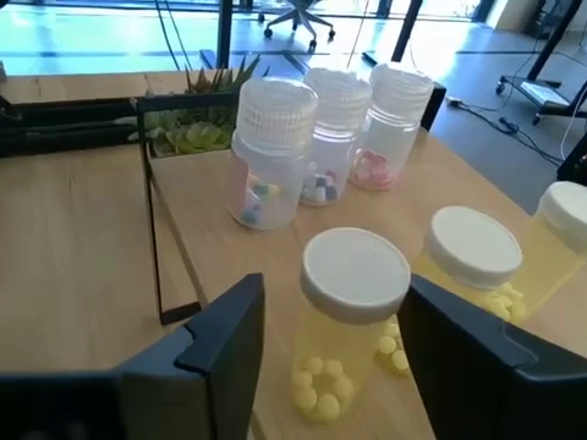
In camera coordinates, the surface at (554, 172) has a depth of 2297 millimetres.
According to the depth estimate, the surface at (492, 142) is 2452 millimetres from the camera.
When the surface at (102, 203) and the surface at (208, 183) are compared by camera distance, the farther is the surface at (102, 203).
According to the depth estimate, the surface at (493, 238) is 113 millimetres from the camera.
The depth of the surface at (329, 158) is 186 millimetres.
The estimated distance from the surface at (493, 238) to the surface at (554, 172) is 2653 millimetres.
